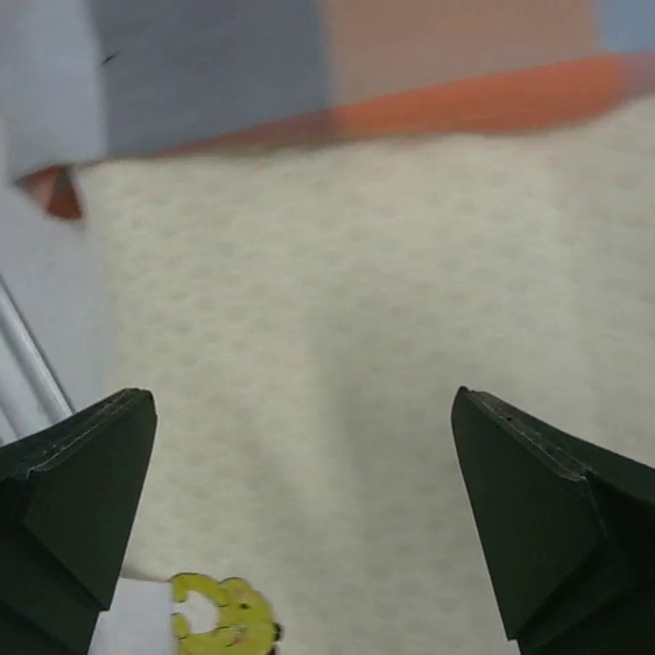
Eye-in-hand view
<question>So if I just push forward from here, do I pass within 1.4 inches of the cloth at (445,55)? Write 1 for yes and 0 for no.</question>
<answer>0</answer>
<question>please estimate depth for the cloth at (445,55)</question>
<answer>8.2 inches</answer>
